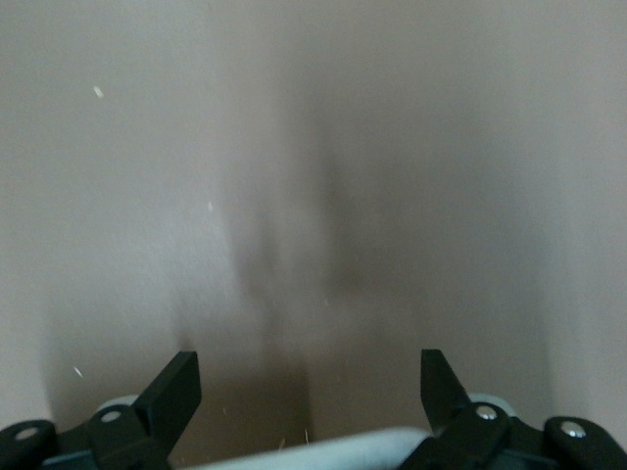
From this vantage point, how far off is the blurred white bar located at <323, 452>?
Options: 12.7 inches | 6.3 inches
6.3 inches
how far is the surface at <292, 402> from the blurred white bar located at <323, 452> in real life
Options: 4.7 inches | 7.0 inches | 3.2 inches | 10.4 inches
4.7 inches
Find the distance between the surface at <556, 320> and the camera.
Options: 59.2 inches | 34.1 inches | 11.3 inches | 19.6 inches
11.3 inches
